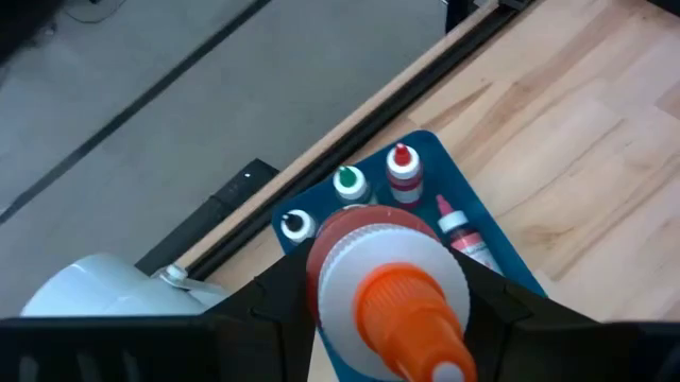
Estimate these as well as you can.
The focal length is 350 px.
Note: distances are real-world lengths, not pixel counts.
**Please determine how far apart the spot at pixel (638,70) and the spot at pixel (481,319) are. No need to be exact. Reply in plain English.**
Measured in 3D, the distance from the spot at pixel (638,70) to the spot at pixel (481,319) is 19 inches.

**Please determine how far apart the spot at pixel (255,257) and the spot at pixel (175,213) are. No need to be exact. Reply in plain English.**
Measured in 3D, the distance from the spot at pixel (255,257) to the spot at pixel (175,213) is 47 inches.

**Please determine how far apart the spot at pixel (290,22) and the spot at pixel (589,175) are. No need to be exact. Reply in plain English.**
Measured in 3D, the distance from the spot at pixel (290,22) to the spot at pixel (589,175) is 62 inches.

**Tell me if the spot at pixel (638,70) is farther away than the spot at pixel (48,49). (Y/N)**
N

